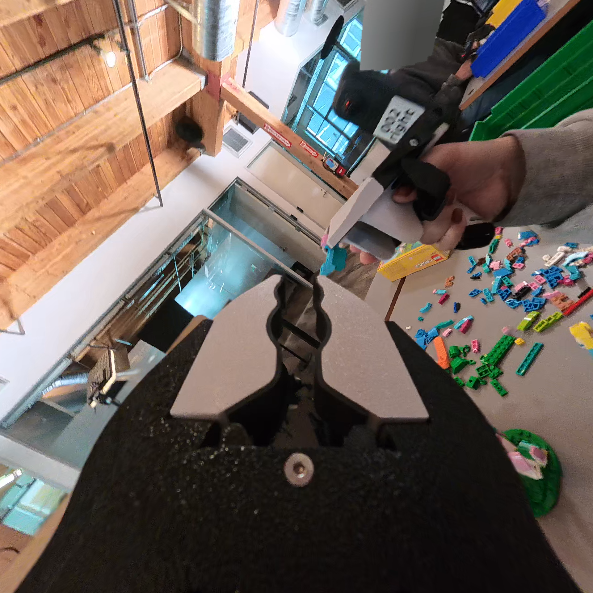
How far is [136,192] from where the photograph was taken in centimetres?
374.8

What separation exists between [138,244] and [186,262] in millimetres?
718

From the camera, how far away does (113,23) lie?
2.297m

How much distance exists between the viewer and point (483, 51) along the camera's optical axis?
49.30 inches

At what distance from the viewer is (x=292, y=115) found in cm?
499.7

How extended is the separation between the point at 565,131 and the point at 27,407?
462.4 centimetres

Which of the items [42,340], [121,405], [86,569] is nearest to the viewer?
[86,569]

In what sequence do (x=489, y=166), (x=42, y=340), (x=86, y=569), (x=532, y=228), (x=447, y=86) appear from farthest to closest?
1. (x=42, y=340)
2. (x=447, y=86)
3. (x=532, y=228)
4. (x=489, y=166)
5. (x=86, y=569)

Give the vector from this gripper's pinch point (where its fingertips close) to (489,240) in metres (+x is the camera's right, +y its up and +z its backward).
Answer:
(0.172, 0.041, -0.077)

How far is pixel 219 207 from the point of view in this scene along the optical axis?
4636 mm

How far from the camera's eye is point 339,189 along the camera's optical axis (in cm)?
376.1

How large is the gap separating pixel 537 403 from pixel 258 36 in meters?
5.591

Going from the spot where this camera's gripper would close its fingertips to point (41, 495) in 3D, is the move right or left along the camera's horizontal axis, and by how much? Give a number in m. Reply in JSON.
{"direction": "left", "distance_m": 3.187}

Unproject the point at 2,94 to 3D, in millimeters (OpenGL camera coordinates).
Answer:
(-2289, 1574, -1940)

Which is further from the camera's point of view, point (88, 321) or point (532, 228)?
point (88, 321)

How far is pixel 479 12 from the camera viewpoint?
234.5 centimetres

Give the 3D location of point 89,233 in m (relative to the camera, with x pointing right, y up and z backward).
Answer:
(-2.831, 0.868, -3.401)

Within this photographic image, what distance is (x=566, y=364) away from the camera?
0.918 ft

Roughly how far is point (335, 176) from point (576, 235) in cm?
371.8

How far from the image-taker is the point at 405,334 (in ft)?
0.292

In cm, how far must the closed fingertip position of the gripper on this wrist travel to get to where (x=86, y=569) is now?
12.2

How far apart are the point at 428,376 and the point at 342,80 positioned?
25.8 centimetres

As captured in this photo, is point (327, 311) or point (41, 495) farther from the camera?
point (41, 495)

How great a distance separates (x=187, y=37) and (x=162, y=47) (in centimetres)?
34.5

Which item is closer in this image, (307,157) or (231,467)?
(231,467)

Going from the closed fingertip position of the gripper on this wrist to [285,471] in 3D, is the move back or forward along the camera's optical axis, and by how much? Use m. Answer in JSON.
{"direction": "back", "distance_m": 0.094}

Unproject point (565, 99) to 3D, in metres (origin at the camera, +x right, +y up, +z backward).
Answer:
(0.382, 0.280, -0.353)
